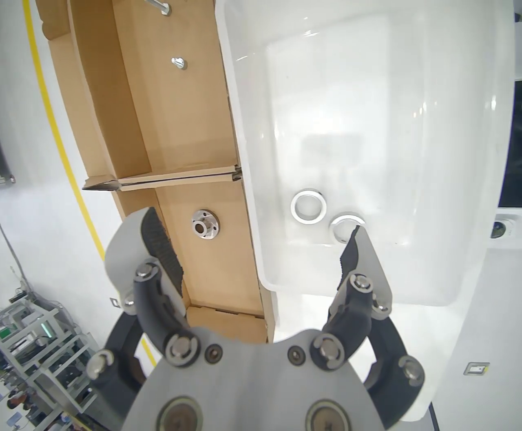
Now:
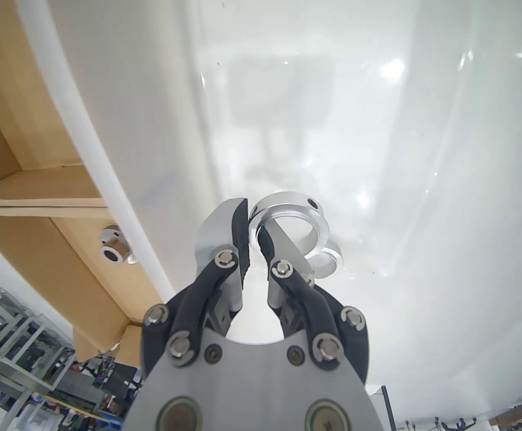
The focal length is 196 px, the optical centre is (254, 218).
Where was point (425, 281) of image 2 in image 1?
[441, 249]
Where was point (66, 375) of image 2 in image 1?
[95, 401]
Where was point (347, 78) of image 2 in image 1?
[354, 106]
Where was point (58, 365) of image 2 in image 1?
[89, 389]
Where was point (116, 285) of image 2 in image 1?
[190, 263]
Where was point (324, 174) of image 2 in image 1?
[347, 162]
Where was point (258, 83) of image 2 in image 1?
[305, 113]
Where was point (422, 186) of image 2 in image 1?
[416, 166]
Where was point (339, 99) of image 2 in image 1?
[351, 117]
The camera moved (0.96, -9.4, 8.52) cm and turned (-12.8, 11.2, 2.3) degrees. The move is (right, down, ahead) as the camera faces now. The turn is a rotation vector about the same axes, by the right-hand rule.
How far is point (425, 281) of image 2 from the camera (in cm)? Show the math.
Match in image 1: (441, 249)
Lens distortion: too large to triangulate
Depth by eye ≈ 19.7 cm
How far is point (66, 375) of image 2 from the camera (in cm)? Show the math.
Match in image 1: (95, 401)
Lens distortion: too large to triangulate
Depth by eye ≈ 264.9 cm
